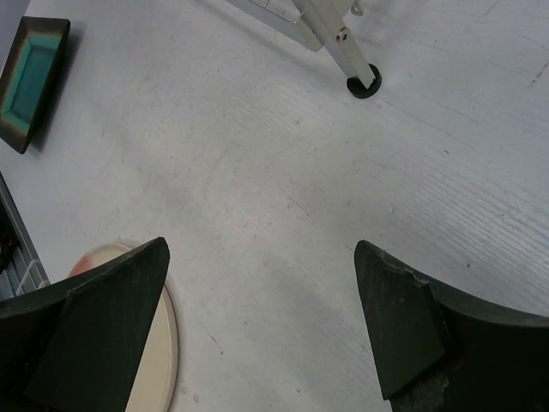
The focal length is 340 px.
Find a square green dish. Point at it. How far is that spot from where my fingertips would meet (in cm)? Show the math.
Where the fingertips would meet: pixel (260, 248), depth ≈ 14.9 cm
Square green dish: pixel (29, 77), depth ≈ 56.5 cm
Forward = object depth − fingertip depth = 56.5 − 14.9 = 41.6 cm
Right of the fingertips ≈ -41.1 cm
Down from the fingertips ≈ -24.3 cm
Straight-line distance = √(forward² + right² + down²) = √(41.6² + (-41.1)² + (-24.3)²) = 63.3 cm
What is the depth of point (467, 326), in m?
0.06
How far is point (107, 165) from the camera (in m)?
0.41
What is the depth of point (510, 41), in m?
0.20
